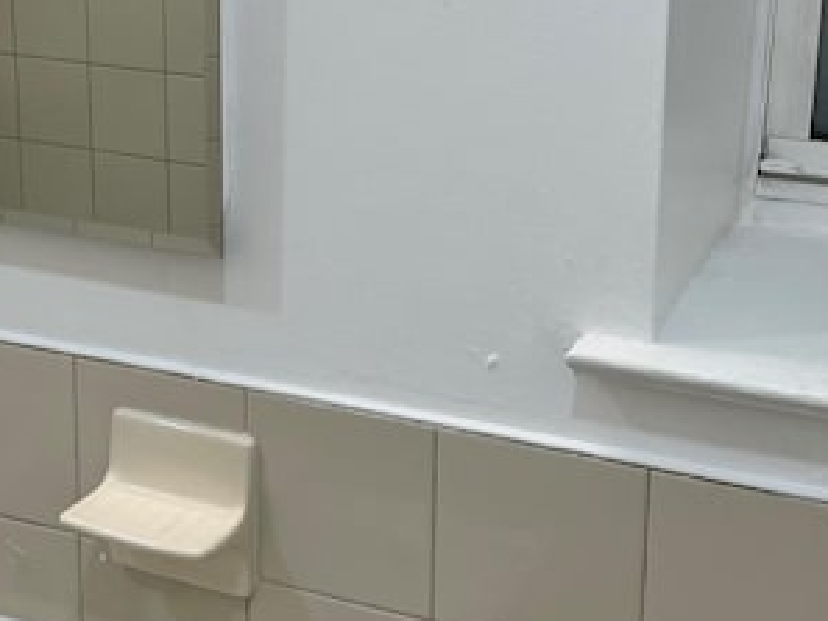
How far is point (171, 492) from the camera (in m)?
1.29
